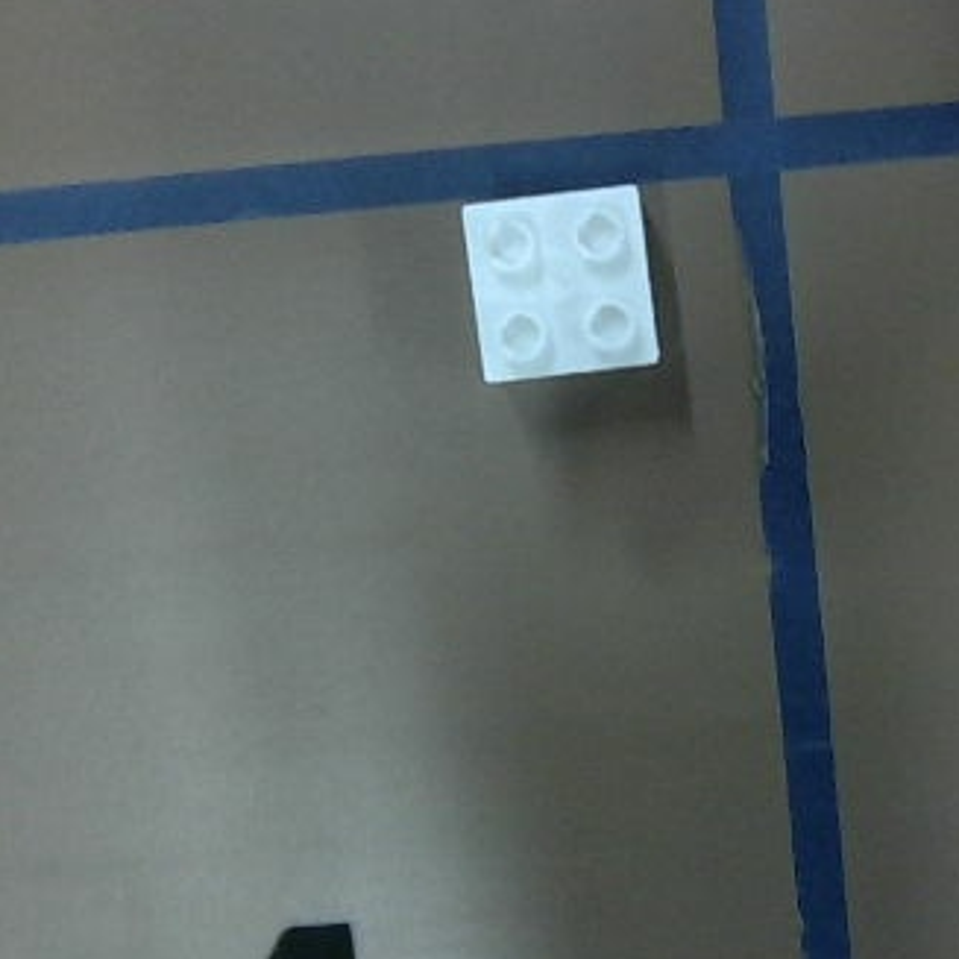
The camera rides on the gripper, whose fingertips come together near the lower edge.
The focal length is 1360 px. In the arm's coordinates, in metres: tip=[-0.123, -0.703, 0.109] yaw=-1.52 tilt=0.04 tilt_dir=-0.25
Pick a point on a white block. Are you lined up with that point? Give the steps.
White block: at (561, 262)
Where the gripper would land: (714, 702)
Offset right in the picture: about -0.027 m
Offset up in the picture: about 0.087 m
Picture right, in the arm's axes = (cos(yaw), sin(yaw)) = (cos(-1.52), sin(-1.52)) = (0.051, -0.999)
Picture up, in the arm's axes = (-sin(yaw), cos(yaw)) = (0.999, 0.051)
Move = offset right * picture right + offset up * picture up = -0.027 * (0.051, -0.999) + 0.087 * (0.999, 0.051) = (0.086, 0.031) m
Target = tip + move = (-0.123, -0.703) + (0.086, 0.031) = (-0.037, -0.672) m
Length of the move = sqrt(0.086^2 + 0.031^2) = 0.091 m
Lined up (within 0.02 m)? 0.091 >= 0.02, so no
